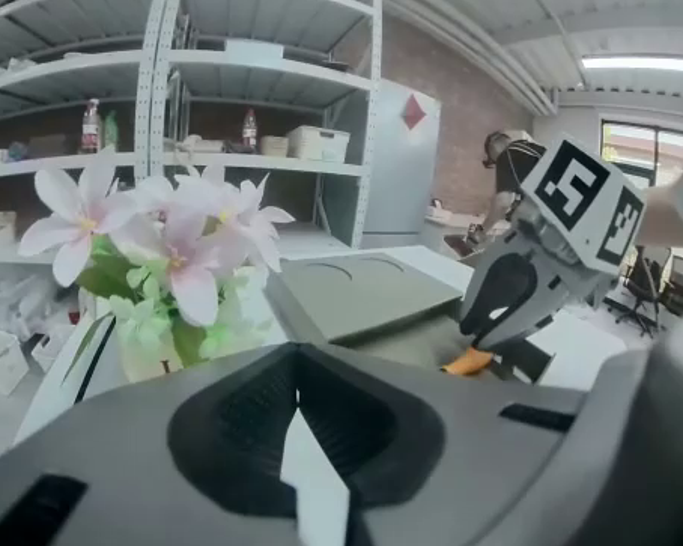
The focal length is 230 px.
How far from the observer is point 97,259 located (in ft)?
0.267

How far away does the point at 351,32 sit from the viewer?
905mm

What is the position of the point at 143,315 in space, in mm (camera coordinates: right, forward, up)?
(-88, 80, -23)

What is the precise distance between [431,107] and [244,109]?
117.7 centimetres

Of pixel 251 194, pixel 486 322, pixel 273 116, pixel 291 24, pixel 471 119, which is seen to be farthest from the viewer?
pixel 471 119

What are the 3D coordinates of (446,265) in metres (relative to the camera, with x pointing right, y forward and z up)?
(0.279, 0.606, 0.015)

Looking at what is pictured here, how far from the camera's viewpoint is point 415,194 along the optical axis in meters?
1.354

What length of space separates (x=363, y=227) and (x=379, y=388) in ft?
4.108

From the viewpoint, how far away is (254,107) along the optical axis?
3.795ft

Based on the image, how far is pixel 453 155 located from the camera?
2.210m

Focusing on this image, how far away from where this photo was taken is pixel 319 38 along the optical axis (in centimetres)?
97.6

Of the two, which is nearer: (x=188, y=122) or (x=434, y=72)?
(x=188, y=122)

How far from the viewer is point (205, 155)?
0.688m

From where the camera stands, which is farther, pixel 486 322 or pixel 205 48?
pixel 205 48

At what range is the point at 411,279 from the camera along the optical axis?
36.5 cm

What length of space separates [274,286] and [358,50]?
6.736 ft

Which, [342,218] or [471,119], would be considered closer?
[342,218]

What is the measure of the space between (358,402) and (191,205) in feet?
0.390

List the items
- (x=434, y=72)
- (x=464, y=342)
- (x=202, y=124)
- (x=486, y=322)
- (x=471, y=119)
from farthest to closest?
(x=471, y=119) → (x=434, y=72) → (x=202, y=124) → (x=464, y=342) → (x=486, y=322)

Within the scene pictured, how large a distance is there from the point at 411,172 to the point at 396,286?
1.164 m

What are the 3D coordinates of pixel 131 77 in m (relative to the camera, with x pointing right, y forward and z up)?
(-0.935, 0.516, 0.896)

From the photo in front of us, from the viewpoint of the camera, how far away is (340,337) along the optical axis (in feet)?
0.706

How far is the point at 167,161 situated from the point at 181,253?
0.891 m
